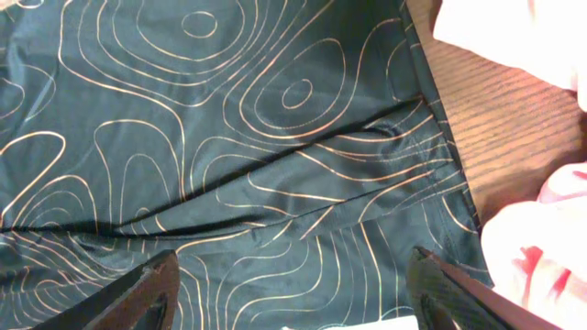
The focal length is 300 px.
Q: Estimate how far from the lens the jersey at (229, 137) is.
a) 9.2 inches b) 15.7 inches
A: a) 9.2 inches
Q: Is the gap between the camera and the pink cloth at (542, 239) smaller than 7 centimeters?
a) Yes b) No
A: b) No
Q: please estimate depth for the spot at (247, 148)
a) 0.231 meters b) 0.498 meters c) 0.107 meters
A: a) 0.231 meters
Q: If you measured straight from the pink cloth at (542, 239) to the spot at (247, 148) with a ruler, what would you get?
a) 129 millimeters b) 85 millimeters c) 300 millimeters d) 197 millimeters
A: d) 197 millimeters
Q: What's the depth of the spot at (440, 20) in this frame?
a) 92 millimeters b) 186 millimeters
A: b) 186 millimeters
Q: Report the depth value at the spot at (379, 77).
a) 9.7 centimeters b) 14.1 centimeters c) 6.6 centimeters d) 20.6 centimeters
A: d) 20.6 centimeters
